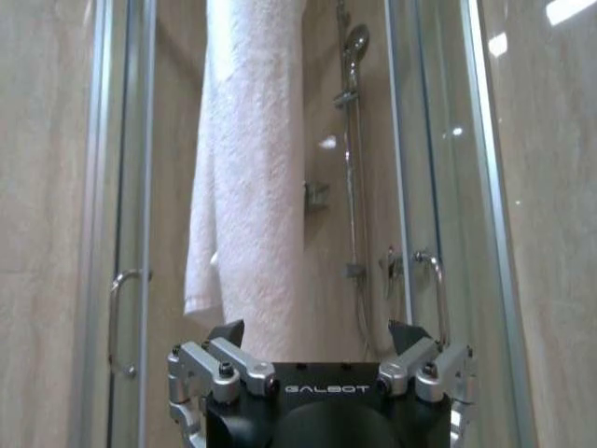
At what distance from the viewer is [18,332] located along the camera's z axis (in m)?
0.770

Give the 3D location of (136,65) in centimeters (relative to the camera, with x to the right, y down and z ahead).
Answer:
(-35.1, -26.1, 64.5)

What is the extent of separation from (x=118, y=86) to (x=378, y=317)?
3.281ft

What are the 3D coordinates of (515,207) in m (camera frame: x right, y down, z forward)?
(0.527, -0.039, 0.740)

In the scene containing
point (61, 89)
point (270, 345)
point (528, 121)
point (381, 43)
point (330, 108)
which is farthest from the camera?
point (330, 108)

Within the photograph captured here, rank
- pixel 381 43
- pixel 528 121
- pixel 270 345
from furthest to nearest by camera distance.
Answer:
pixel 381 43, pixel 528 121, pixel 270 345

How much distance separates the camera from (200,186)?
0.443 meters

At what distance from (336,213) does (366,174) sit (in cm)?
18.4

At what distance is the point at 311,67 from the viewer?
141.0cm

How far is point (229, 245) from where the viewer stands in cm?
37.6

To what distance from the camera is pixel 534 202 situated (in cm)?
71.6

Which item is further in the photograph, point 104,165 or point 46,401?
point 104,165

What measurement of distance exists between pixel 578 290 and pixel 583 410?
18.9 centimetres

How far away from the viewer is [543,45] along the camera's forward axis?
2.321 feet

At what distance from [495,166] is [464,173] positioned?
0.261 feet

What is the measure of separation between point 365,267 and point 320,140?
0.461 metres

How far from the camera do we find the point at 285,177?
1.245 feet

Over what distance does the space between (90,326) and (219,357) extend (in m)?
0.896

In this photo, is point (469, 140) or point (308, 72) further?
point (308, 72)

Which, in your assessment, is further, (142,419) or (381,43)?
(381,43)

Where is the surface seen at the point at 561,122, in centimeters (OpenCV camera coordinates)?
(59.1, -18.1, 68.4)

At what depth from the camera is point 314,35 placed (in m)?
1.390

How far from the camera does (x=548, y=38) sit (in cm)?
70.0
